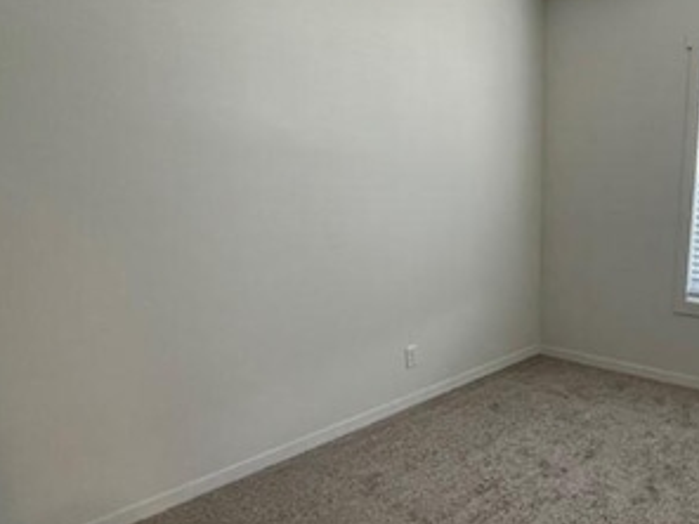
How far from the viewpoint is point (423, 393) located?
3.53m

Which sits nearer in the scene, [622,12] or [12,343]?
[12,343]

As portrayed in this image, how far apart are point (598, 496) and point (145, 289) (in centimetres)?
197

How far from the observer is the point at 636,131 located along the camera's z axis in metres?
3.44

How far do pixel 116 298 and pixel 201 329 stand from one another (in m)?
0.34

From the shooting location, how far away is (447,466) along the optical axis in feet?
8.89

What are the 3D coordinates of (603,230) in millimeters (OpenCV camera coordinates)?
(1666, -213, 3686)

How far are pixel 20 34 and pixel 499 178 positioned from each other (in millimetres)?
2444

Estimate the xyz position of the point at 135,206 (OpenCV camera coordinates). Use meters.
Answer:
(-0.72, -0.19, 2.51)

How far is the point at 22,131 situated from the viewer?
2.29 metres

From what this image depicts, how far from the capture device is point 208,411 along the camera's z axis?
2.75 metres

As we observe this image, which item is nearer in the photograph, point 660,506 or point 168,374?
point 660,506

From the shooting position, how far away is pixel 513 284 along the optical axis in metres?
3.97

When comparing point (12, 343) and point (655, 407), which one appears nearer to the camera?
point (12, 343)

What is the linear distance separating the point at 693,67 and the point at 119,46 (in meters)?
2.78

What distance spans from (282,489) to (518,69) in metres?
2.79

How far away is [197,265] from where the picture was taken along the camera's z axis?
266 centimetres

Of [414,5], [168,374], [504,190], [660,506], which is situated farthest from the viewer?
[504,190]

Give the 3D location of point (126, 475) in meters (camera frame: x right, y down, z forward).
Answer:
(-0.81, 0.84, 2.58)

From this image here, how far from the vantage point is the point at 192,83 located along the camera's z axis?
8.50ft

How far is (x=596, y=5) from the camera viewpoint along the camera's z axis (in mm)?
3553

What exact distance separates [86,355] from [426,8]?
2273 millimetres

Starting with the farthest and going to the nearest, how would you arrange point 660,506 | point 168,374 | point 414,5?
1. point 414,5
2. point 168,374
3. point 660,506
